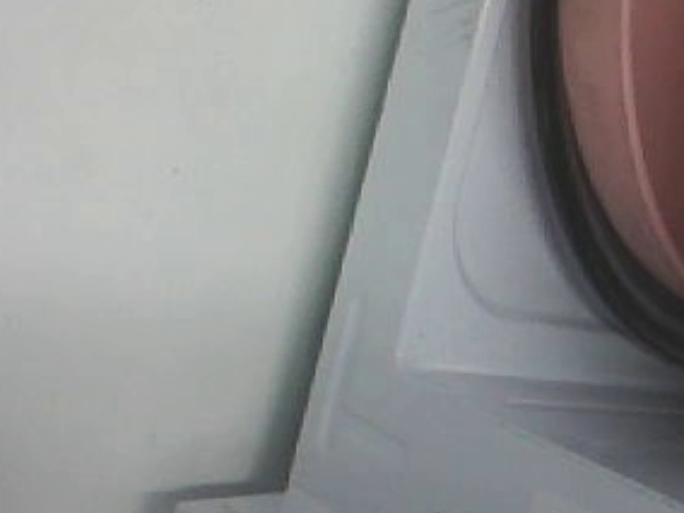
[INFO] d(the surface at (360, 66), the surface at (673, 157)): 0.090m.
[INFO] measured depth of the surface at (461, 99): 0.300m.
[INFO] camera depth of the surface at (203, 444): 0.333m.
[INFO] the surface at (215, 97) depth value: 0.307m.
